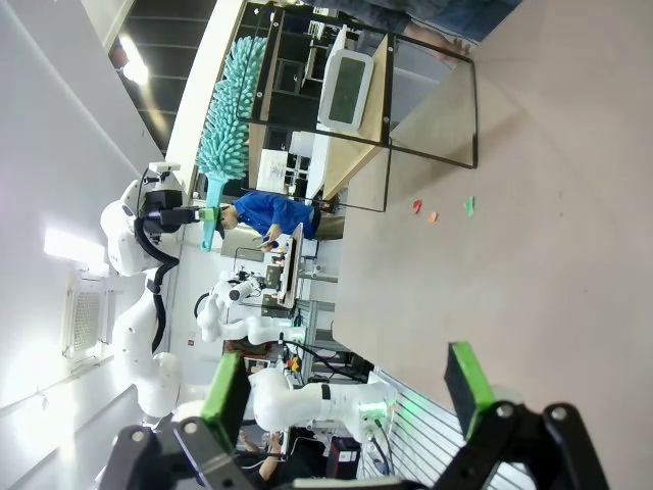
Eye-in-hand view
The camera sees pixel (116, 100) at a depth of 106 inches.
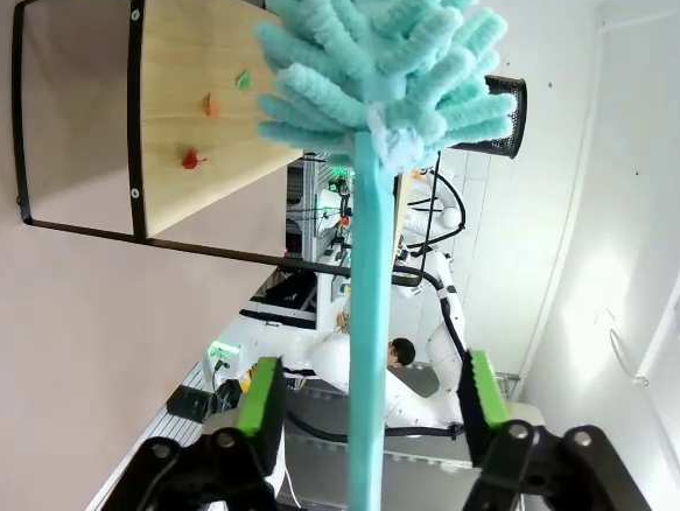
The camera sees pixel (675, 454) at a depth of 56 inches.
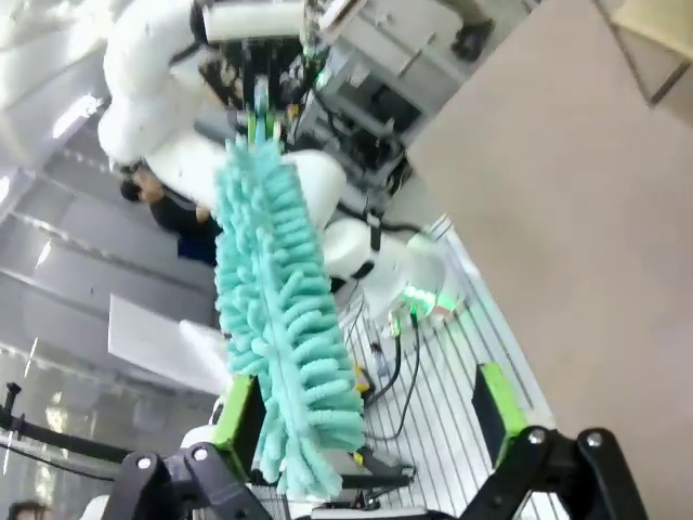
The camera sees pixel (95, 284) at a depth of 103 inches.
